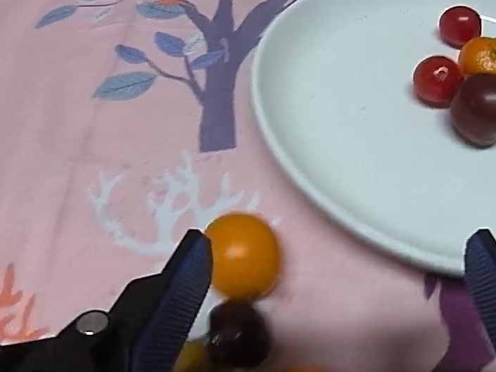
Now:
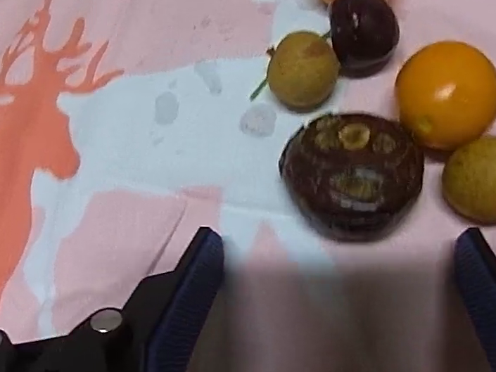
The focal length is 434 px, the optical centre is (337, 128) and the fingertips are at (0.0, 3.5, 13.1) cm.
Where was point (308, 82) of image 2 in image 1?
out of view
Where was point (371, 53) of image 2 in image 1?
[244, 364]
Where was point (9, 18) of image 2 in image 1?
out of view
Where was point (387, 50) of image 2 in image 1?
[258, 362]
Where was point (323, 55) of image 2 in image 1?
out of view
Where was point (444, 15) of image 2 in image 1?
[330, 299]
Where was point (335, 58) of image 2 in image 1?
[211, 367]
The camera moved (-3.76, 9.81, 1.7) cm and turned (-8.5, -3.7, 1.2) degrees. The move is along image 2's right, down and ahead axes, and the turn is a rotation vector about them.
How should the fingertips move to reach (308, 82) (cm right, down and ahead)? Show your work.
Same point in image 1: out of view, so can't triangulate
Depth by eye ≈ 14.2 cm
Right of the camera = (x - centre x) * depth / focal length = (308 - 337) * 14.2 / 434 = -0.9 cm
Down from the camera = (y - centre y) * depth / focal length = (82 - 128) * 14.2 / 434 = -1.5 cm
Offset = (right, down, depth) - fingertips = (-0.9, -1.5, 14.2) - (0.0, 3.5, 13.1) = (-0.9, -5.0, 1.1) cm
Is that point where the fingertips would close? no
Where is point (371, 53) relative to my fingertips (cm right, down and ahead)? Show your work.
Same point in image 1: (244, 364)
Lens distortion: too large to triangulate
Depth by eye ≈ 15.0 cm
Right of the camera = (x - centre x) * depth / focal length = (371 - 337) * 15.0 / 434 = 1.2 cm
Down from the camera = (y - centre y) * depth / focal length = (53 - 128) * 15.0 / 434 = -2.6 cm
Offset = (right, down, depth) - fingertips = (1.2, -2.6, 15.0) - (0.0, 3.5, 13.1) = (1.2, -6.1, 1.9) cm
Is that point where the fingertips would close? no
